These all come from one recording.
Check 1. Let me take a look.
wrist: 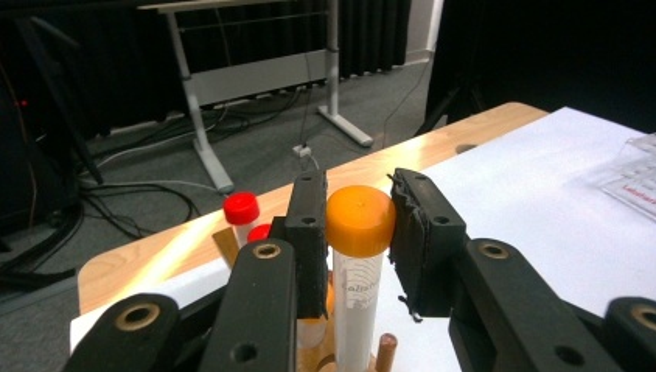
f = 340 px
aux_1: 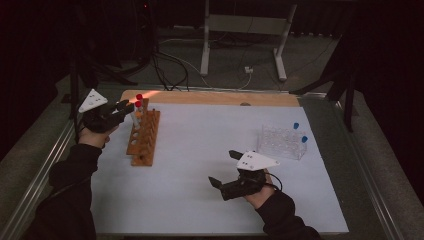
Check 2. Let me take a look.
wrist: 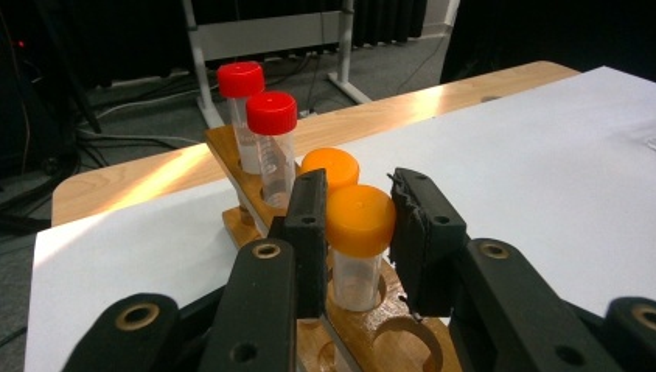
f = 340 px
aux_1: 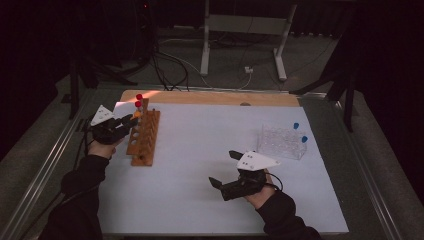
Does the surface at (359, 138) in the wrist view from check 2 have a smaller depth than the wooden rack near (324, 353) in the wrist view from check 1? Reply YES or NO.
NO.
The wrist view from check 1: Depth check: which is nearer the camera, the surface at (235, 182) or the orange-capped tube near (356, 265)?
The orange-capped tube near (356, 265).
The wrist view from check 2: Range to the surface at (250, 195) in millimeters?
Around 167 mm.
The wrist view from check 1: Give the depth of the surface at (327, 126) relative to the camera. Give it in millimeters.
Around 1943 mm.
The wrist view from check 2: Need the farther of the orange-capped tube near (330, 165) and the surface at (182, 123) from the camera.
The surface at (182, 123).
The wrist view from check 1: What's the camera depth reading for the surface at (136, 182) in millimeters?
Around 1524 mm.
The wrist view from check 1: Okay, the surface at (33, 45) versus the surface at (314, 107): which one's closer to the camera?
The surface at (33, 45).
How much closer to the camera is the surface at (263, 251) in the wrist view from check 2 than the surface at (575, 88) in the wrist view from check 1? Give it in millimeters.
985 mm.
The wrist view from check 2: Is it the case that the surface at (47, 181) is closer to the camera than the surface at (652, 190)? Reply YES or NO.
NO.
